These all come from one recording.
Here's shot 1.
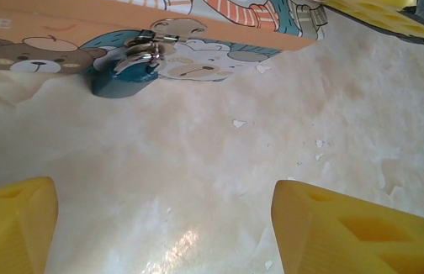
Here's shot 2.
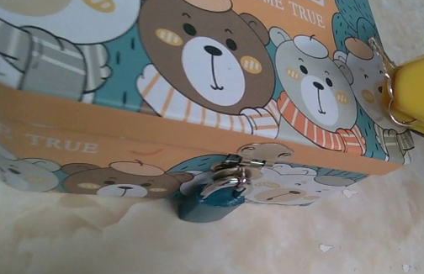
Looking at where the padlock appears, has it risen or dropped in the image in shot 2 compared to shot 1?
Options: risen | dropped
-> dropped
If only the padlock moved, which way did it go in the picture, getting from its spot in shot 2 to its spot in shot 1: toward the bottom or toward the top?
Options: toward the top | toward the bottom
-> toward the top
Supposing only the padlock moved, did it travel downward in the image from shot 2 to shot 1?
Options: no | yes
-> no
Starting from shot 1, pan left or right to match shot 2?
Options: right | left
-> left
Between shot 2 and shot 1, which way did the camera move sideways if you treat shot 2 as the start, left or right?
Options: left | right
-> right
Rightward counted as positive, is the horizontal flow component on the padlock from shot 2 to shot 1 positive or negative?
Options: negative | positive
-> negative
